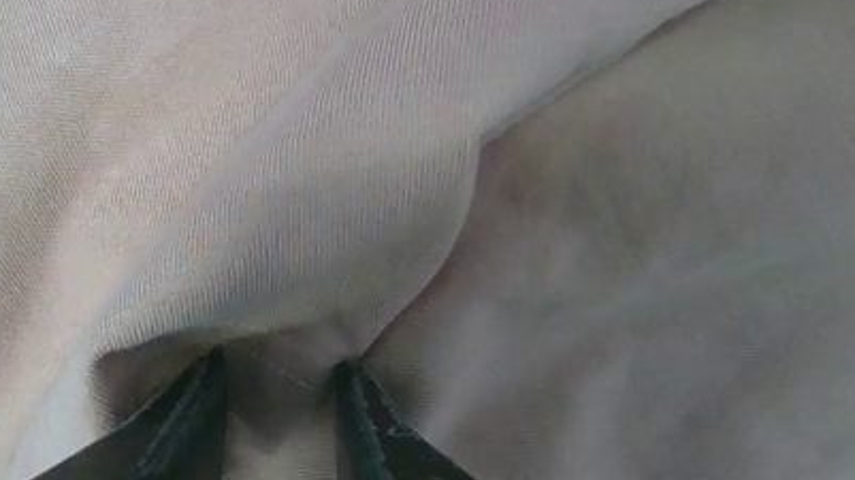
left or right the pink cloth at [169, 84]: left
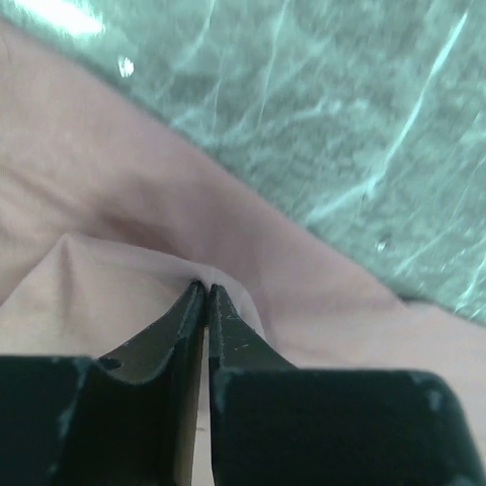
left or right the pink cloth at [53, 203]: left
